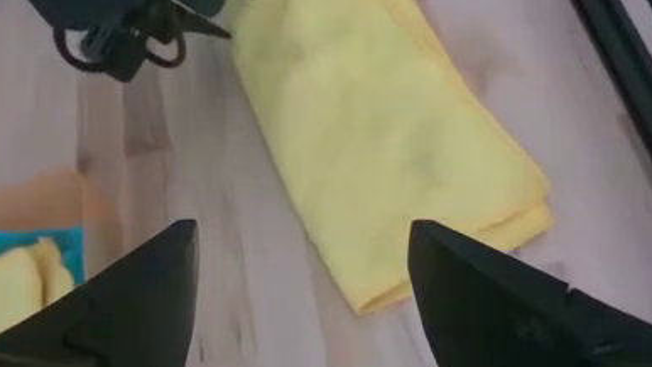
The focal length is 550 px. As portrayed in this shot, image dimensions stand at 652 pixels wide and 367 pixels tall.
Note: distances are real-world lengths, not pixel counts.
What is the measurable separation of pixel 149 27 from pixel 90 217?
130 millimetres

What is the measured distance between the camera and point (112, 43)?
1.084ft

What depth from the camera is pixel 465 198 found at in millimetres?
380

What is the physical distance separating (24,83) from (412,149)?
1.143ft

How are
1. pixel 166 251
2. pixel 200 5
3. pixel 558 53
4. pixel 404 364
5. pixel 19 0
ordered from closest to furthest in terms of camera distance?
pixel 166 251 → pixel 200 5 → pixel 404 364 → pixel 558 53 → pixel 19 0

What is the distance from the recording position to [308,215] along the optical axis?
38.8cm

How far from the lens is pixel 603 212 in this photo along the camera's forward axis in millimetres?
368

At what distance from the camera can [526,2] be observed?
0.427 meters

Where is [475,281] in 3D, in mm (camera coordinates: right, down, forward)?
(21, 14, 85)

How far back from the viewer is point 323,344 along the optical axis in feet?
1.178

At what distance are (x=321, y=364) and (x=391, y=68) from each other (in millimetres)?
218

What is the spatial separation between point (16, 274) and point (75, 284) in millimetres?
49

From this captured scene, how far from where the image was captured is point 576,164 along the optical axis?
1.246ft

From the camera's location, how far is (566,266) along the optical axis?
359 mm

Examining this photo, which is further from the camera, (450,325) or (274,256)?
(274,256)

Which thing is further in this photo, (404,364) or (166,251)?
(404,364)

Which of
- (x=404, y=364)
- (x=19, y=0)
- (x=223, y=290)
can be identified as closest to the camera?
(x=404, y=364)

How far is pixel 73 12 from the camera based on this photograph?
0.804 feet

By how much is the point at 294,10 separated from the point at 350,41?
0.189 feet

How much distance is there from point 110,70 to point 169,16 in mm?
53

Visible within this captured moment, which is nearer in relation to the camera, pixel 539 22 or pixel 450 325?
pixel 450 325

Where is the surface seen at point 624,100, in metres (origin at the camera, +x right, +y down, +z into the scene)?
(0.196, -0.056, 0.390)

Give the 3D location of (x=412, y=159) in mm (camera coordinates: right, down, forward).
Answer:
(59, -17, 395)
